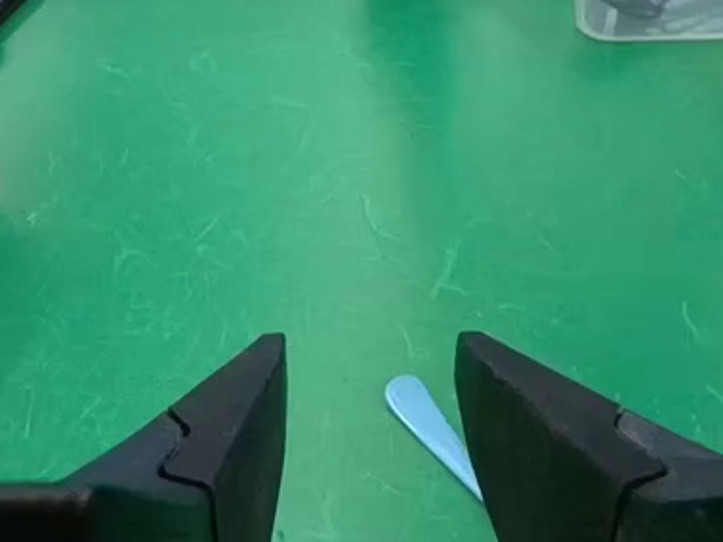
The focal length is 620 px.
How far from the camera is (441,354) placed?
0.289 metres

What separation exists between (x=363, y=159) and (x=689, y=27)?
246 mm

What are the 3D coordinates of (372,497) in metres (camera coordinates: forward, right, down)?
(0.248, 0.004, 0.090)

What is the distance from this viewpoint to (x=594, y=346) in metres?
0.285

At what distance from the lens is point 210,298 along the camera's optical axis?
0.321 meters

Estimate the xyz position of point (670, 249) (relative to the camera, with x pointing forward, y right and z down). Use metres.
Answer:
(0.318, 0.153, -0.011)

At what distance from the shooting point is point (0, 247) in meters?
0.360

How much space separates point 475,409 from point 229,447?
0.148ft

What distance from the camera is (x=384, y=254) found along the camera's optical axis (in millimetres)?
331

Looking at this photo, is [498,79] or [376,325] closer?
[376,325]

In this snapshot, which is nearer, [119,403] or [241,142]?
[119,403]

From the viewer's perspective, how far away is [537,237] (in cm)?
32.9

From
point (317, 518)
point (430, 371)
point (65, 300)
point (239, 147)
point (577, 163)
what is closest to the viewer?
point (317, 518)

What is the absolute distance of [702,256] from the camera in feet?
1.028

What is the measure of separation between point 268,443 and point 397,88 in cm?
37.6

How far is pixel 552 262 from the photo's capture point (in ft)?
1.043

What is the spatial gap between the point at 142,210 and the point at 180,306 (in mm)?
85

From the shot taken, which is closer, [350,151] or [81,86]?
[350,151]

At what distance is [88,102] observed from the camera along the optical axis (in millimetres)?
457

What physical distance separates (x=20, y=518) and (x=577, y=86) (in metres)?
0.432

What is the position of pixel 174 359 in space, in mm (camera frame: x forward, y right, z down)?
(298, -92, 43)

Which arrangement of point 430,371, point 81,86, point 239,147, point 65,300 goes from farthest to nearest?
point 81,86, point 239,147, point 65,300, point 430,371

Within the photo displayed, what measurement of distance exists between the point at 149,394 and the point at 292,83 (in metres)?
0.257
